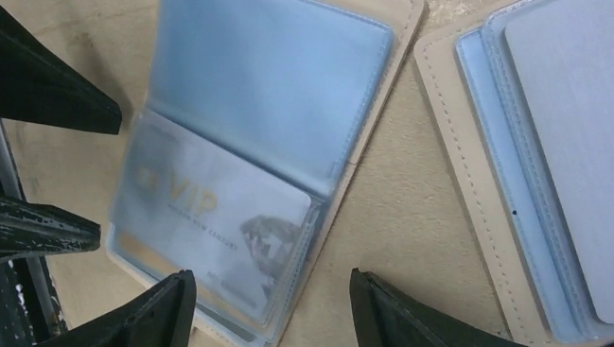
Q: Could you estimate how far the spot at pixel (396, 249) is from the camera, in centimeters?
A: around 14.9 centimeters
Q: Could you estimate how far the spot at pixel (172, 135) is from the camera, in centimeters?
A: around 17.4 centimeters
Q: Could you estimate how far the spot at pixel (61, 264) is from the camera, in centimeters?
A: around 23.5 centimeters
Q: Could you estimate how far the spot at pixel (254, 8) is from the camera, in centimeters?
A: around 15.2 centimeters
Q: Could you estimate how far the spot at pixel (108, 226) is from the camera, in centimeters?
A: around 21.3 centimeters
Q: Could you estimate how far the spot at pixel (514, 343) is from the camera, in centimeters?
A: around 7.9 centimeters
